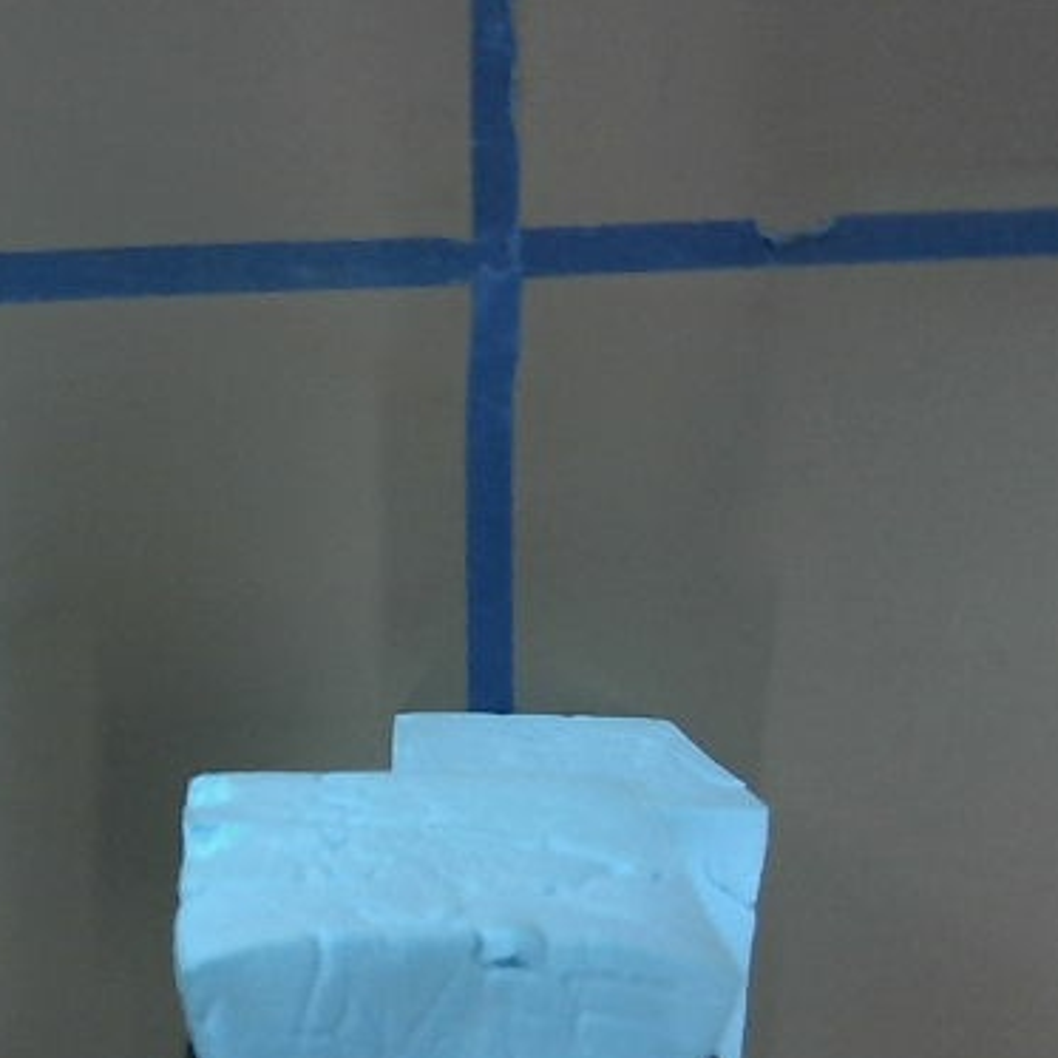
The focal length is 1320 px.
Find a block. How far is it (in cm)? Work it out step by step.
Pixel: (452, 977)
Edges: (191, 1026), (724, 1026)
Span in the image = 724 - 191 = 533 px
Real span ≈ 5.5 cm
Depth = focal length · real span / span in the image = 1320 · 5.5 / 533 = 13.6 cm
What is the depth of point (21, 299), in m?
0.263
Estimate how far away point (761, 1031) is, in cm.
30.5
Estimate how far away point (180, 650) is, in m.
0.279
